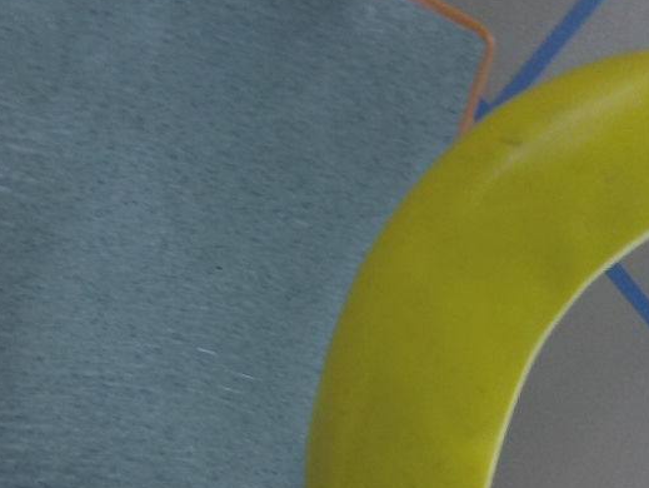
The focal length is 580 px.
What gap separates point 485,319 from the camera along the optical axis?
118 millimetres

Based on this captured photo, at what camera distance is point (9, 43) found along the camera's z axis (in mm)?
208

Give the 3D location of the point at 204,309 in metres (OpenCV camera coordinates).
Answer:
(-0.051, 0.028, 0.249)

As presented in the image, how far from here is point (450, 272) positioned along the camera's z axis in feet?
0.389

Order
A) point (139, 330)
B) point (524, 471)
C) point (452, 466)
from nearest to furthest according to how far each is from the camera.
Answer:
point (452, 466) < point (139, 330) < point (524, 471)

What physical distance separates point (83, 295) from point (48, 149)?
0.059 metres

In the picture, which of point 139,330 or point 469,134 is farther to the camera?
point 139,330

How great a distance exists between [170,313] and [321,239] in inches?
2.83

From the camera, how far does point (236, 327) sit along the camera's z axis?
25.6cm

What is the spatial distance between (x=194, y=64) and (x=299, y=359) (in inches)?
5.37

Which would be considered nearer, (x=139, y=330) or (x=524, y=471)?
(x=139, y=330)

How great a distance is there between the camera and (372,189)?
261 mm

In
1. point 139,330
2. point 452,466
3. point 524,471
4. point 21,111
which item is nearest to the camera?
point 452,466

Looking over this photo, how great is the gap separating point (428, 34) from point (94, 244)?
166 mm

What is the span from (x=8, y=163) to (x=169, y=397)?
115 millimetres

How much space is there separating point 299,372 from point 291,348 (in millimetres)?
13

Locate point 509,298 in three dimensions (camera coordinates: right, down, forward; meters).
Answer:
(0.038, 0.011, 0.120)

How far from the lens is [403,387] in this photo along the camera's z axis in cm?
11.6

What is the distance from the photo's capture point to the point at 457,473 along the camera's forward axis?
0.381 feet

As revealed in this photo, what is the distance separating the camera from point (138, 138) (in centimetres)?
22.7

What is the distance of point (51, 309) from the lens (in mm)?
231

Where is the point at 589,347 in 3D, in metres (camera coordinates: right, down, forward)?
(0.147, 0.057, 0.320)

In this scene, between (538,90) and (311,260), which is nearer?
(538,90)
